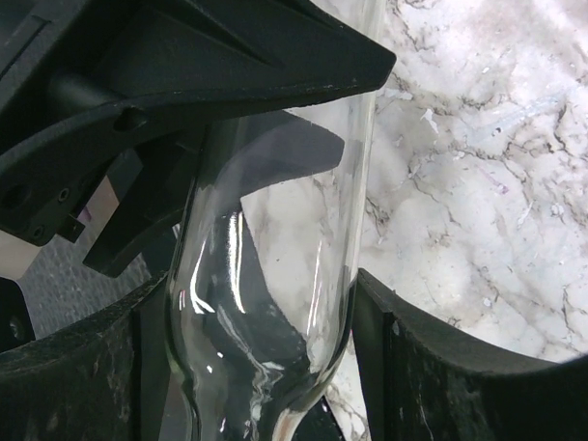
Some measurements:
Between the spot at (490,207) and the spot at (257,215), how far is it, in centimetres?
21.6 cm
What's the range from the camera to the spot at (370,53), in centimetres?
12.8 cm
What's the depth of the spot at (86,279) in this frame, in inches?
18.3 in
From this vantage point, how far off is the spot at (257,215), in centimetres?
11.4 cm
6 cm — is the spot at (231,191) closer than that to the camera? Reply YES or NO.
NO
